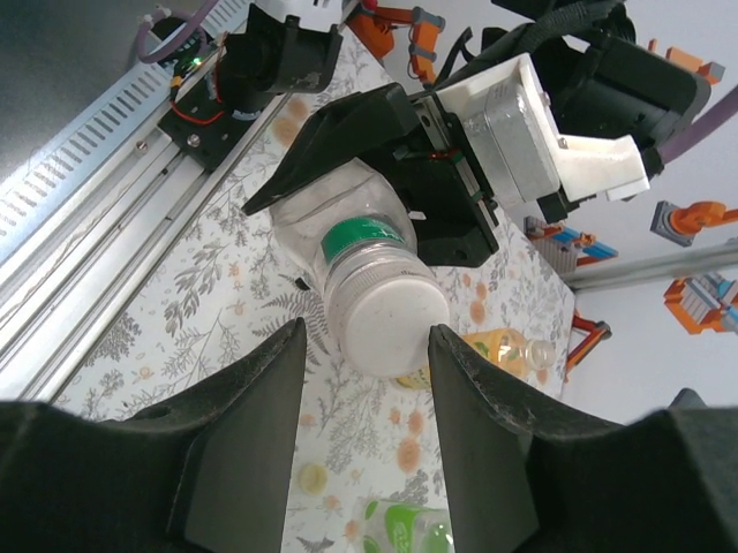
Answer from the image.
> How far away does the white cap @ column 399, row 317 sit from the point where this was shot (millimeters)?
The depth is 143 millimeters.
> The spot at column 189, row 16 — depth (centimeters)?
Approximately 49.6 centimeters.
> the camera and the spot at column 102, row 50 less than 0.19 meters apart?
No
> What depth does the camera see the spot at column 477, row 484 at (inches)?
Maybe 3.1 inches.
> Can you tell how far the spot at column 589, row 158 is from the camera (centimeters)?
17.2 centimeters from the camera.
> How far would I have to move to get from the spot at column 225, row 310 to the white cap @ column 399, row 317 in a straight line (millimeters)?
Looks like 358 millimeters.
